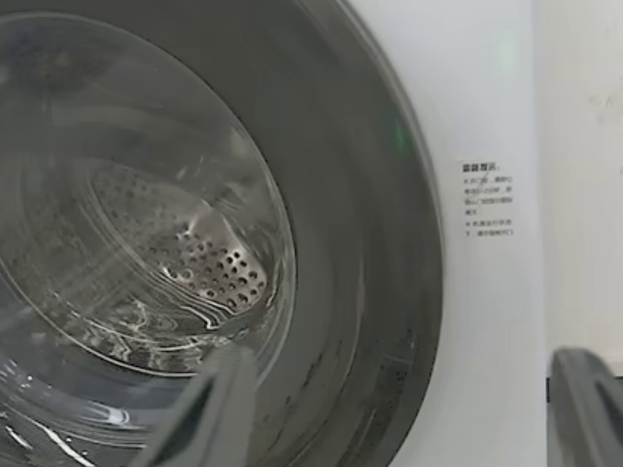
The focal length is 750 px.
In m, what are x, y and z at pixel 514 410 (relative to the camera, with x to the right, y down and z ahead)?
(0.136, 0.119, 0.488)

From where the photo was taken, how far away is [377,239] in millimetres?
429

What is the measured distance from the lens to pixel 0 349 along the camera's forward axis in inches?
24.19

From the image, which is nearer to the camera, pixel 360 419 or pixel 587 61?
pixel 360 419

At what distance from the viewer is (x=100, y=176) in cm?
55.4

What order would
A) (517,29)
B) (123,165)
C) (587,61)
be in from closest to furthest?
(517,29) → (123,165) → (587,61)

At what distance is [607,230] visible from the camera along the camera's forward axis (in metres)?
1.026

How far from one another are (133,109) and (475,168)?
226 millimetres

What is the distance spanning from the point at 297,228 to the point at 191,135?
10.5 centimetres

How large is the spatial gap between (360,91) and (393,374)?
0.549 ft

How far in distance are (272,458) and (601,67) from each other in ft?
2.352

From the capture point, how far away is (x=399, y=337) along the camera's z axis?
0.441m

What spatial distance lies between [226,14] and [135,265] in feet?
0.757

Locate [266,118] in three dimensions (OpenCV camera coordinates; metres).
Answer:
(-0.025, -0.064, 0.441)

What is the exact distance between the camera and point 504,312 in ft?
1.537

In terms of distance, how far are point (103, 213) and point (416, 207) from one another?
259mm

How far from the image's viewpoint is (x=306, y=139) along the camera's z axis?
433 millimetres

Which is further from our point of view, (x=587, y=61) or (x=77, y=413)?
(x=587, y=61)

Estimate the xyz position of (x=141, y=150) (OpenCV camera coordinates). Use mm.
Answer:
(-115, -55, 534)

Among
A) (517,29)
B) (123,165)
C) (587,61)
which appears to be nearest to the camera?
(517,29)

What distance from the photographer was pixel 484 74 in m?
0.428

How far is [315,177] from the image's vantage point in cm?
44.1

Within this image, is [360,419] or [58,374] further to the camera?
[58,374]
